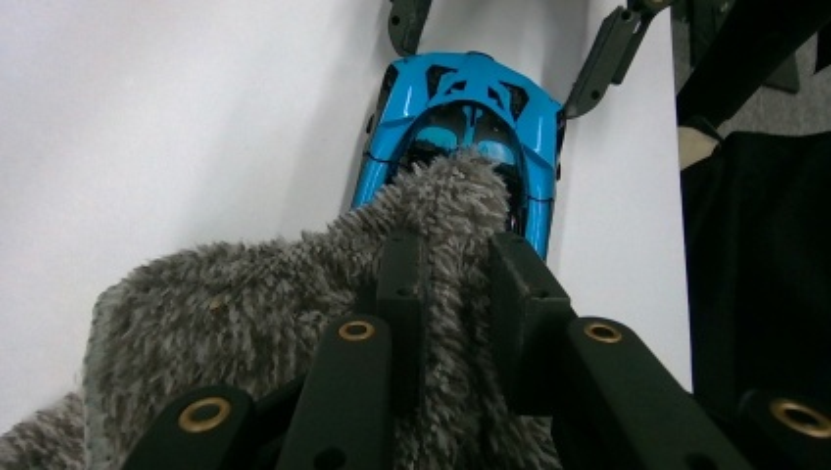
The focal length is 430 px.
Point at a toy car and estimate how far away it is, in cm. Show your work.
Pixel: (457, 102)
Edge pixels: (371, 117), (556, 167)
Size in the image = sqrt((556 - 371)^2 + (167 - 117)^2) = 192 px
Physical size ≈ 6.6 cm
Depth = focal length * physical size / size in the image = 430 * 6.6 / 192 = 14.8 cm
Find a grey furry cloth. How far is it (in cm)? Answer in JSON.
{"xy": [214, 318], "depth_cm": 10.6}
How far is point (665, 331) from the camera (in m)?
0.151
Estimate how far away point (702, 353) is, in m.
0.214
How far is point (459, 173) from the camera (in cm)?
12.0
